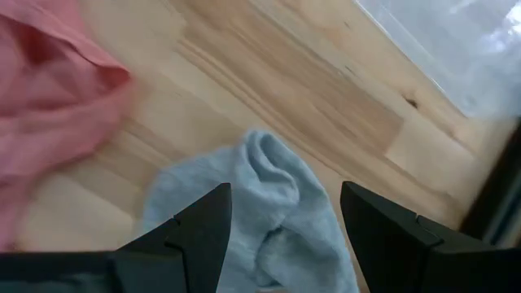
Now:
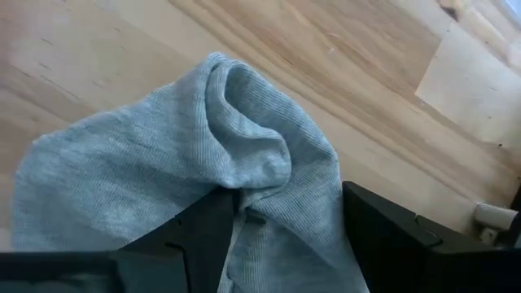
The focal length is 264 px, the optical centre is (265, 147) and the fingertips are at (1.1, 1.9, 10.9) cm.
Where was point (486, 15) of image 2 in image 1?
[438, 106]
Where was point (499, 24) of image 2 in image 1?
[447, 112]
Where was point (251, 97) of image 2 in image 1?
[275, 153]
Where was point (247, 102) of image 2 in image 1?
[273, 156]
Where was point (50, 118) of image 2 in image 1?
[158, 155]
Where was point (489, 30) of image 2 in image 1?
[440, 115]
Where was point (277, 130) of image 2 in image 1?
[291, 176]
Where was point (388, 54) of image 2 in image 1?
[368, 130]
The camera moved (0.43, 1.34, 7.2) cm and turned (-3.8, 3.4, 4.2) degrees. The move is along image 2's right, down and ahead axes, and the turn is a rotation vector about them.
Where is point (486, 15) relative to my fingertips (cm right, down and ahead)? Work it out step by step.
Same point in image 1: (438, 106)
Lens distortion: small
Without the rotation = (438, 106) rotated by (3.8, -3.4, -4.2) degrees = (415, 78)
Disparity in x = 415 - 486 = -71 px
Pixels from centre = 415 - 265 = 150 px
Depth = (focal length * move right - pixels from centre * move ahead) / disparity = (264 * 0.43 - 150 * 7.2) / (-71) = (113.52 - 1080) / (-71) = -966.48 / (-71) = 13.6 cm
Right of the camera ≈ 11.5 cm
Down from the camera ≈ -6.9 cm
Offset = (right, down, depth) - fingertips = (11.5, -6.9, 13.6) - (1.1, 1.9, 10.9) = (10.4, -8.8, 2.7) cm
Between the fingers? no
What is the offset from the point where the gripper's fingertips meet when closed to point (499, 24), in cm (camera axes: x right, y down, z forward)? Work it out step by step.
Same point in image 1: (447, 112)
Lens distortion: small
Without the rotation = (447, 112) rotated by (3.8, -3.4, -4.2) degrees = (423, 83)
Disparity in x = 423 - 499 = -76 px
Pixels from centre = 423 - 265 = 158 px
Depth = (focal length * move right - pixels from centre * move ahead) / disparity = (264 * 0.43 - 158 * 7.2) / (-76) = (113.52 - 1137.6) / (-76) = -1024.08 / (-76) = 13.5 cm
Right of the camera = (x - centre x) * depth / focal length = (499 - 265) * 13.5 / 264 = 12.0 cm
Down from the camera = (y - centre y) * depth / focal length = (24 - 147) * 13.5 / 264 = -6.3 cm
Offset = (right, down, depth) - fingertips = (12.0, -6.3, 13.5) - (1.1, 1.9, 10.9) = (10.9, -8.2, 2.6) cm
Between the fingers? no
